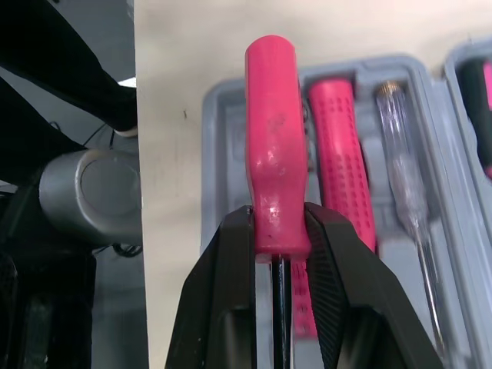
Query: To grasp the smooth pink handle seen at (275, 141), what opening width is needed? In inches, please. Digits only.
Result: 0.8
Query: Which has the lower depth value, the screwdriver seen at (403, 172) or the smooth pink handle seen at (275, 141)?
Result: smooth pink handle
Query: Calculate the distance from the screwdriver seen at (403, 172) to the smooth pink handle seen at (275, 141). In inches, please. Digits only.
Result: 3.8
